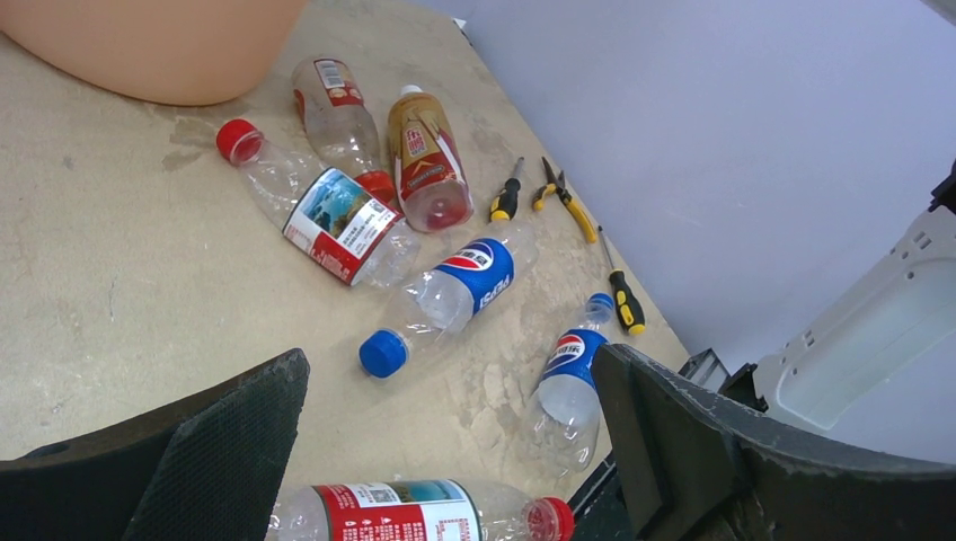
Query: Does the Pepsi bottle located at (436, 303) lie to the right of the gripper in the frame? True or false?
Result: False.
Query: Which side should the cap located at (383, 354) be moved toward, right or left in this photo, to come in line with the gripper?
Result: right
